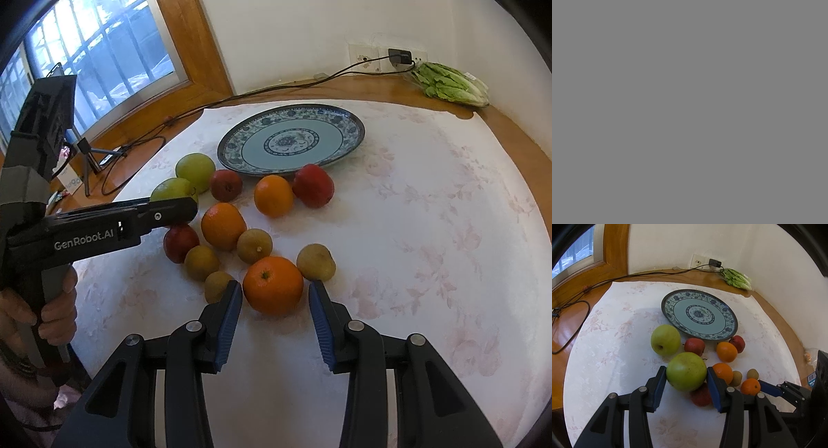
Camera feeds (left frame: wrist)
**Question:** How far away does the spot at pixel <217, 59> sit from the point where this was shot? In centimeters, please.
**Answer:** Maybe 38.6 centimeters.

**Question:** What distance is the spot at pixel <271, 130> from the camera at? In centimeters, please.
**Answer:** It's about 26.7 centimeters away.

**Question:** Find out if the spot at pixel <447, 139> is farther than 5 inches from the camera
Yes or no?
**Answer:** yes

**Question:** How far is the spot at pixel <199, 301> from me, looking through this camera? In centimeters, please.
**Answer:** The spot at pixel <199, 301> sits about 14.5 centimeters away.

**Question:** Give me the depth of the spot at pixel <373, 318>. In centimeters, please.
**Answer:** The camera is 11.3 centimeters from the spot at pixel <373, 318>.

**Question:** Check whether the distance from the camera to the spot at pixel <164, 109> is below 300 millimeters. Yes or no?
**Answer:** no

